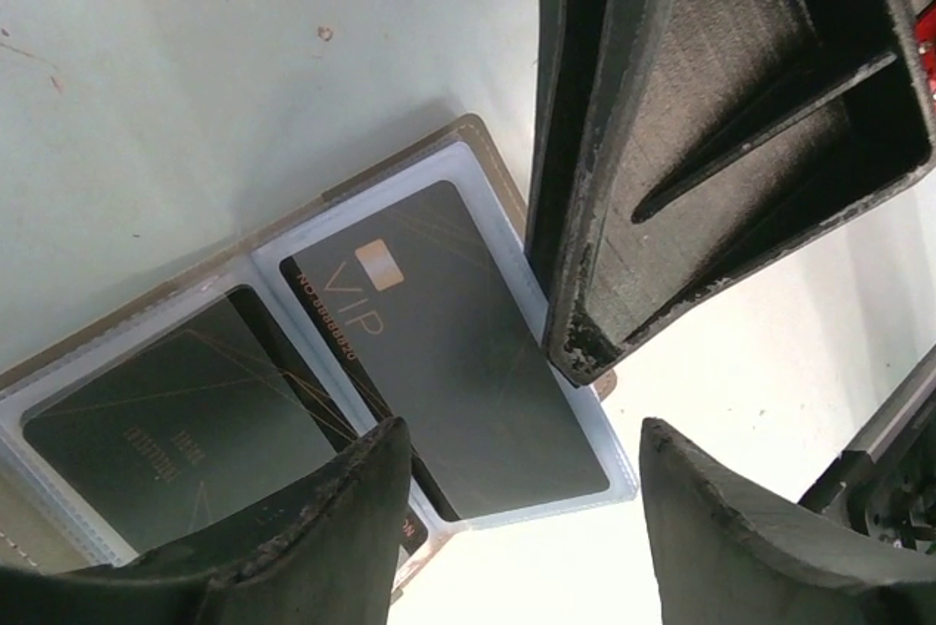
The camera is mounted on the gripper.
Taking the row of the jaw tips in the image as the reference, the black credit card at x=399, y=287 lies above it.
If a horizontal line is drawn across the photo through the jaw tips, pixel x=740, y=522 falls below it.
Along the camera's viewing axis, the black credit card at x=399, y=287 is 14.7cm out.
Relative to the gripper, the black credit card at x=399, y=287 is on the left.
